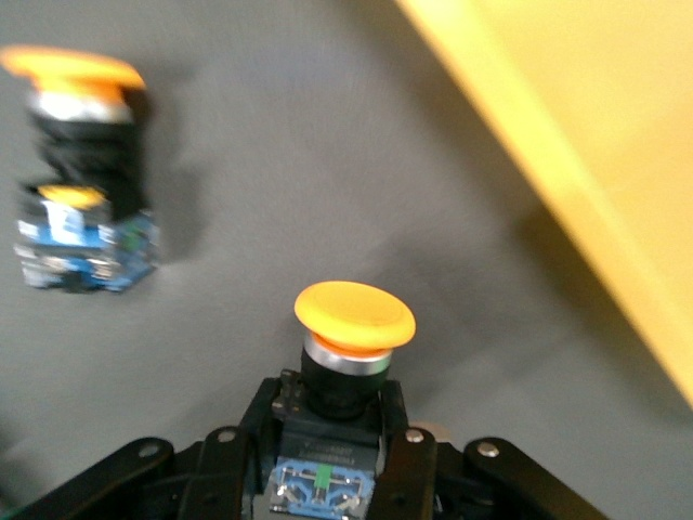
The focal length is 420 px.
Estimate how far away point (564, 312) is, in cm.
18.5
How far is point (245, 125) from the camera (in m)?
0.163
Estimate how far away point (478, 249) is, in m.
0.177
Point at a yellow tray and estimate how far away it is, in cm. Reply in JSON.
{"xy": [580, 86], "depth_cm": 15.9}
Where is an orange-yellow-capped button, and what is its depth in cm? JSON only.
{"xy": [357, 316], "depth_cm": 13.3}
